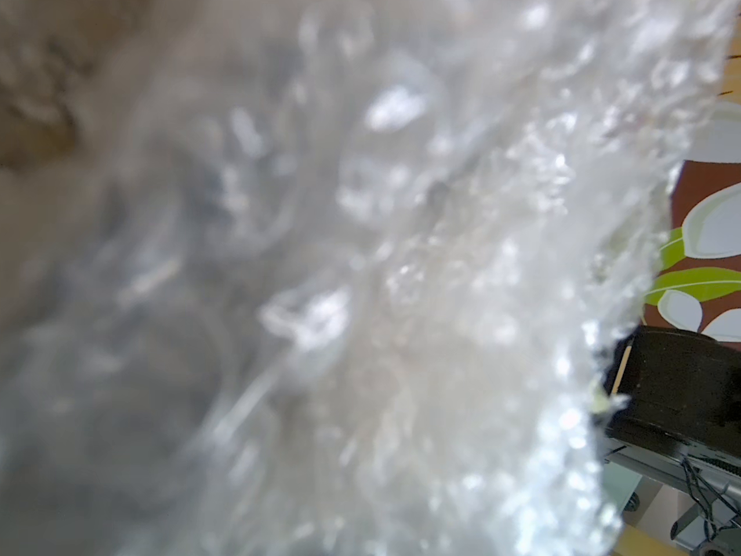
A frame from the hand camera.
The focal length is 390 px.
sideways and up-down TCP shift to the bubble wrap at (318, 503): 0.0 cm to the right / 3.5 cm up.
